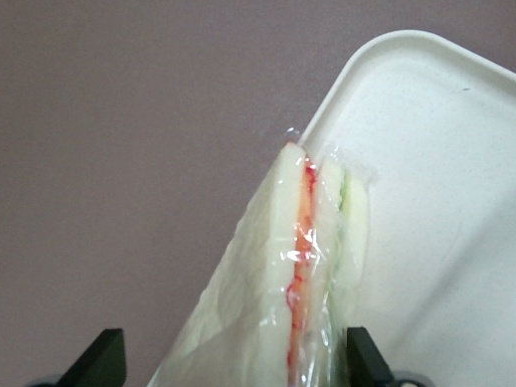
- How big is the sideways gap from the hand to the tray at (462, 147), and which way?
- Close to 11.1 centimetres right.
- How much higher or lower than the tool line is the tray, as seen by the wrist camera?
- Moving 7.5 centimetres up aligns it.
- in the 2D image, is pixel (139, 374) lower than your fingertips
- Yes.
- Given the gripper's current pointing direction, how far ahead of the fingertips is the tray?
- Something like 4.9 centimetres.
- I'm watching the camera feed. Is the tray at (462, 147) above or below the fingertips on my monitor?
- The tray at (462, 147) appears above the fingertips in the photo.
